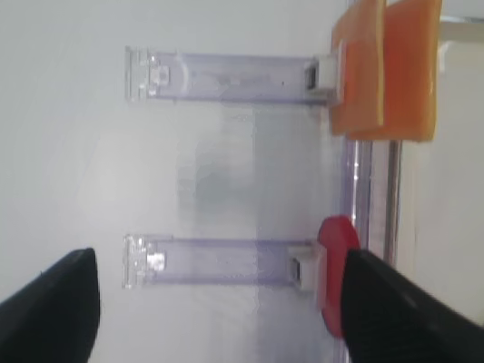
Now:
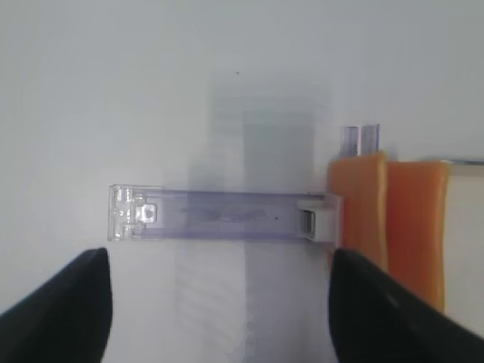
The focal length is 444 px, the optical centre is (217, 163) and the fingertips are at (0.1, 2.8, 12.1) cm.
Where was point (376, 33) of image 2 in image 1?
out of view
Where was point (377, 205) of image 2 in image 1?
[375, 30]
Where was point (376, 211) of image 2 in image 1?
[375, 38]
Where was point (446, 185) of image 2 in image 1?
[440, 8]
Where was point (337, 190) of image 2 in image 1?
[340, 41]
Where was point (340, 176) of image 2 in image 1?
[343, 25]
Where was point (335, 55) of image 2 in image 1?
out of view
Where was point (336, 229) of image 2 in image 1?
[338, 75]
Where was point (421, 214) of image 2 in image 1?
[417, 40]
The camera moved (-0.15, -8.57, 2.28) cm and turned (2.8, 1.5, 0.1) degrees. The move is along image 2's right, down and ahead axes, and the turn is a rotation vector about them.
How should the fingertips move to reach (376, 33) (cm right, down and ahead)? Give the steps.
Match in image 1: out of view, so can't triangulate
Depth ≈ 32.6 cm
Right of the camera = (x − centre x) × depth / focal length = (376 − 217) × 32.6 / 444 = 11.7 cm
Down from the camera = (y − centre y) × depth / focal length = (33 − 163) × 32.6 / 444 = -9.5 cm
Offset = (right, down, depth) − fingertips = (11.7, -9.5, 32.6) − (0.1, 2.8, 12.1) = (11.6, -12.3, 20.5) cm
Between the fingers? no
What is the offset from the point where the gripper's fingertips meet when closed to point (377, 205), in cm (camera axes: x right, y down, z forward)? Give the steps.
Match in image 1: (375, 30)
Lens distortion: small
With the camera's turn undone = (375, 30) rotated by (-2.8, -1.5, -0.1) degrees = (360, 54)
Shift in y = 54 − 205 = -151 px
Pixels from centre = 54 − 163 = -109 px
Depth = (focal length × move down − pixels from centre × move ahead) / shift = (444 × (-8.57) − (-109) × 2.28) / (-151) = (-3805.08 − (-248.52)) / (-151) = -3556.56 / (-151) = 23.6 cm
Right of the camera = (x − centre x) × depth / focal length = (377 − 217) × 23.6 / 444 = 8.5 cm
Down from the camera = (y − centre y) × depth / focal length = (205 − 163) × 23.6 / 444 = 2.2 cm
Offset = (right, down, depth) − fingertips = (8.5, 2.2, 23.6) − (0.1, 2.8, 12.1) = (8.4, -0.6, 11.5) cm
Between the fingers? no
